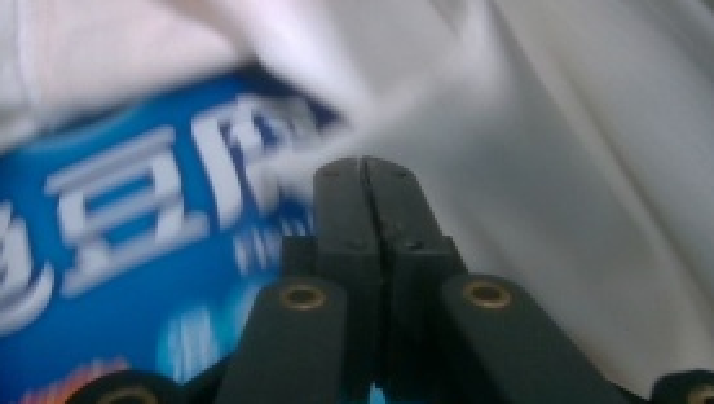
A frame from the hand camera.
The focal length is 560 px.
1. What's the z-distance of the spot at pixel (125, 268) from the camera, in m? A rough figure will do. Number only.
0.13
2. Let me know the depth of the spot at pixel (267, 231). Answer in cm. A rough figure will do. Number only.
14
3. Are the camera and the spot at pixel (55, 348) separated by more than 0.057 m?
yes
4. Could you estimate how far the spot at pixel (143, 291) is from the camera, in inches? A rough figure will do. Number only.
5
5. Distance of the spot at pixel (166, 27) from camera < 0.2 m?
yes
